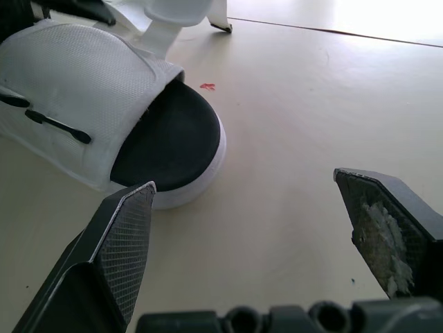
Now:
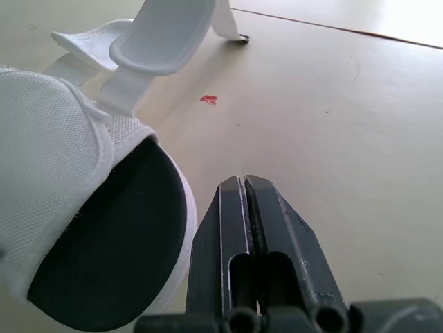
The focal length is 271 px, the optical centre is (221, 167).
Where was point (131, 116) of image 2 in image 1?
[165, 60]
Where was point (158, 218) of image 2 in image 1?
[197, 125]
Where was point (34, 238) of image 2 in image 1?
[117, 125]
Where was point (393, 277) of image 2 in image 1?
[362, 156]
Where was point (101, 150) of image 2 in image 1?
[155, 72]
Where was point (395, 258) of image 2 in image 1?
[362, 146]
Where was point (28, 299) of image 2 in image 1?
[108, 178]
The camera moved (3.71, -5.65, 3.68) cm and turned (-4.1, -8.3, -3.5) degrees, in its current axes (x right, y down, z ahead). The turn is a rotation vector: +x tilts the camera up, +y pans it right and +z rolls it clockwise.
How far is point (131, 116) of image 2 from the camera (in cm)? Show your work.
Match in image 1: (165, 60)
Lens distortion: small
Without the rotation = (165, 60) rotated by (4.1, 8.3, 3.5) degrees = (211, 37)
Parallax in x = 211 - 131 = 80 px
Pixels from centre = 211 - 221 = -10 px
Depth = (focal length · move right - pixels from centre · move ahead) / parallax = (271 · 3.71 - (-10) · 3.68) / 80 = (1005.41 - (-36.8)) / 80 = 1042.21 / 80 = 13.0 cm
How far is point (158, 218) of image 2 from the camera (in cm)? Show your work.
Match in image 1: (197, 125)
Lens distortion: small
Without the rotation = (197, 125) rotated by (4.1, 8.3, 3.5) degrees = (240, 105)
Parallax in y = 105 - 218 = -113 px
Pixels from centre = 105 - 167 = -62 px
Depth = (focal length · move down - pixels from centre · move ahead) / parallax = (271 · (-5.65) - (-62) · 3.68) / (-113) = (-1531.15 - (-228.16)) / (-113) = -1302.99 / (-113) = 11.5 cm
